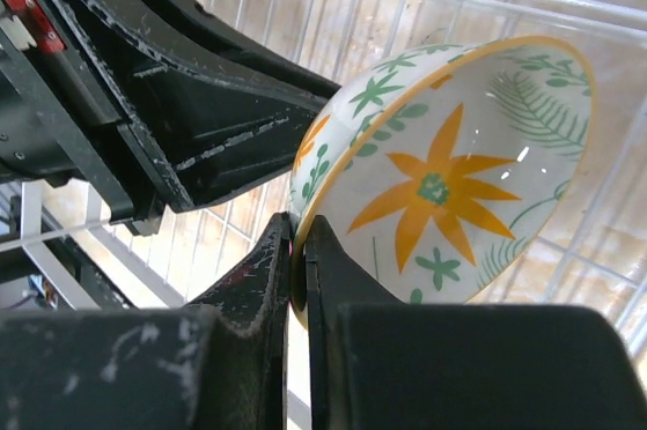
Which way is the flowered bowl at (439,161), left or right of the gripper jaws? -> right
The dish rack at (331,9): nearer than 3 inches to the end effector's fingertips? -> nope
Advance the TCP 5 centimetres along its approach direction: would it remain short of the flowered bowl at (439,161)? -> nope
